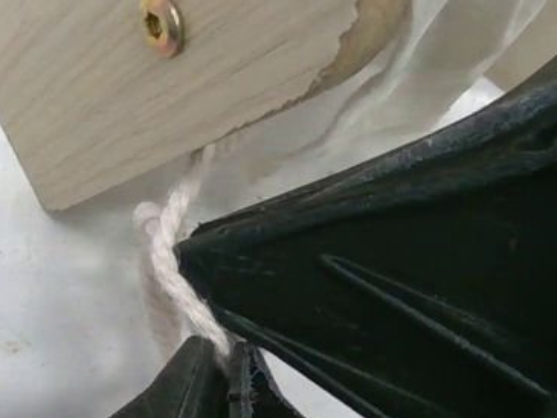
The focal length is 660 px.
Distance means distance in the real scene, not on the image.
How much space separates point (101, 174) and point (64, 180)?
0.023 m

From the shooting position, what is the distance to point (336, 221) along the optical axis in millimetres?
123

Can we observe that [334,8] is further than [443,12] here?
No

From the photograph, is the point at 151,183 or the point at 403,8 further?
the point at 151,183

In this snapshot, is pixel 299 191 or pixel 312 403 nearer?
pixel 299 191

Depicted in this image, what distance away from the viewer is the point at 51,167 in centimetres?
18.5

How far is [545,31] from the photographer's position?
0.191 metres

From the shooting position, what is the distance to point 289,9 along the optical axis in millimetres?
102

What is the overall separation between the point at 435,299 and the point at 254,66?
53 mm

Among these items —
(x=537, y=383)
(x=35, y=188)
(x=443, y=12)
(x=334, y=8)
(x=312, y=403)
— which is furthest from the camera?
(x=312, y=403)

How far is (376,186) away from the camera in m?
0.120

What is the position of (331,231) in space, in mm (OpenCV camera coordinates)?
(10, 4, 124)

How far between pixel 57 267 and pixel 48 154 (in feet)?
0.126

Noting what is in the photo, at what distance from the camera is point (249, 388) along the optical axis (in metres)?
0.106

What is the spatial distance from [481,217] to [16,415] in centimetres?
14.6

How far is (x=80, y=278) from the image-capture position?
8.11 inches

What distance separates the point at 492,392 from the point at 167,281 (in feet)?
0.223

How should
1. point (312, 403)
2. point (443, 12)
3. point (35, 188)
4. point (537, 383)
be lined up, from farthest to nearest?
1. point (312, 403)
2. point (35, 188)
3. point (443, 12)
4. point (537, 383)

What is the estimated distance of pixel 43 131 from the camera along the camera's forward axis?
18.0 centimetres

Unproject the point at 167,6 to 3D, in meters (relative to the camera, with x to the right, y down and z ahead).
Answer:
(-0.020, -0.035, 0.120)

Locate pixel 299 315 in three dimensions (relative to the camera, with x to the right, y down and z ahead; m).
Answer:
(0.004, 0.021, 0.132)

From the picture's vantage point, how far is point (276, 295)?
0.433 ft

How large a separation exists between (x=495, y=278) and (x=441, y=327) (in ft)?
0.044
